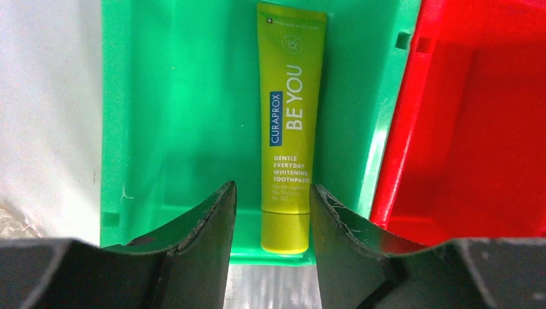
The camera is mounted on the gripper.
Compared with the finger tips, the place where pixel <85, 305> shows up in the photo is lower.
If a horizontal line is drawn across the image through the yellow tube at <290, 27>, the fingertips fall below it.
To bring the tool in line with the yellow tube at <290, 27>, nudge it right.
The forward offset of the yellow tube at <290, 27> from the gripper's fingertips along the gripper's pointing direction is 0.086 meters.
